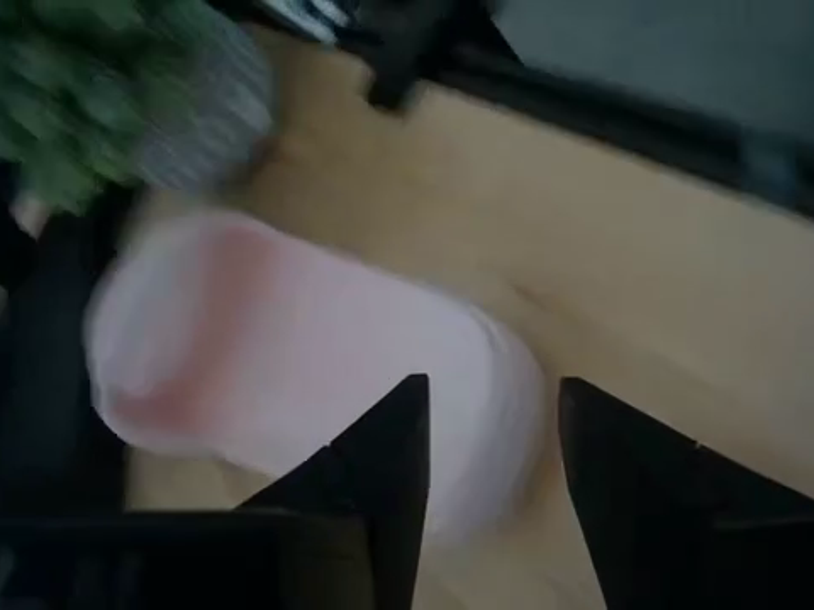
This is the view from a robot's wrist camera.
For the small green plant @ (44, 78), give the up-or-down offset from the gripper's boresight in the wrist image. (in cm) No need to be exact. Use signs: + is down.
-7
The pink slide @ (260, 336) — how far ahead of the fingertips along the approach axis? (in cm) No need to be exact.
10
Is the small green plant @ (44, 78) left or right of the gripper, and by how much? (in cm) No need to be exact. Use signs: + is left.
+17
Sideways move to line up with the pink slide @ (260, 336), please. (in cm) No need to be exact. Count left as positive.
+8
